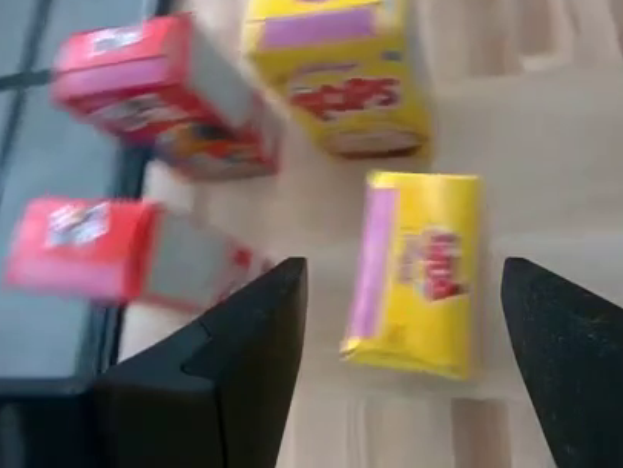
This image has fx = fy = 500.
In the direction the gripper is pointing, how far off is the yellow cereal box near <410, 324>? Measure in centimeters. about 4.6cm
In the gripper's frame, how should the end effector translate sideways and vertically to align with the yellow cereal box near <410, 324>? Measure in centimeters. right 0.4cm / down 4.2cm
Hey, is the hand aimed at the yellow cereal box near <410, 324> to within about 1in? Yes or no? no
